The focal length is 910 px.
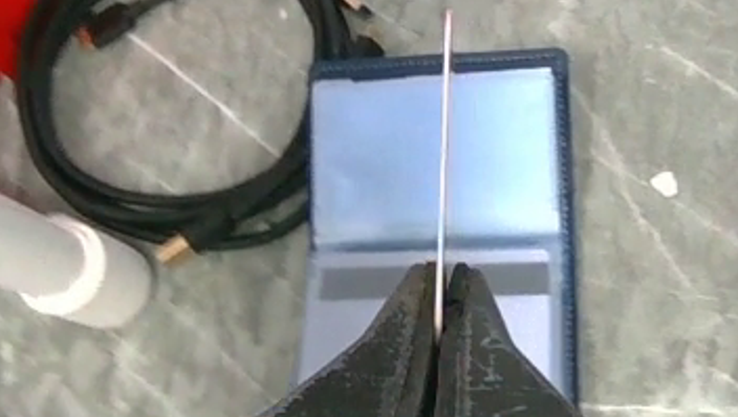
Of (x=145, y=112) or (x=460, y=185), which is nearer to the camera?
(x=460, y=185)

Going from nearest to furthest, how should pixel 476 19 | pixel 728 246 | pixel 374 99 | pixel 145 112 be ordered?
pixel 728 246 → pixel 374 99 → pixel 476 19 → pixel 145 112

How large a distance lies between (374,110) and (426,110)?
0.068ft

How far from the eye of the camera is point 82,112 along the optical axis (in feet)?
1.367

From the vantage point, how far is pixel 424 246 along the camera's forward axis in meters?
0.346

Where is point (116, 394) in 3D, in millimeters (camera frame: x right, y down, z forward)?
(-97, 72, 372)

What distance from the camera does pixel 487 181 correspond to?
0.341m

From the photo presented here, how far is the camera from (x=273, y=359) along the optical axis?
35.9cm

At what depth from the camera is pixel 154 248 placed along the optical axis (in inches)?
15.24

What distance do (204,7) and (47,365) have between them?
0.167 m

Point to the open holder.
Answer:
[483, 172]

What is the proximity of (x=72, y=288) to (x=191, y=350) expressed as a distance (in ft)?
0.189

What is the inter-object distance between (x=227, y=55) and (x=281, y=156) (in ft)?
0.200

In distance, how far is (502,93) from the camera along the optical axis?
0.340 meters

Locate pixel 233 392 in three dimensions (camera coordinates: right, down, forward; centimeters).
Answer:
(-5.0, 7.0, 35.9)

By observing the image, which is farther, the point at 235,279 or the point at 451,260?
the point at 235,279

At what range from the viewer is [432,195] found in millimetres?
346

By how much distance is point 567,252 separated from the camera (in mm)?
333
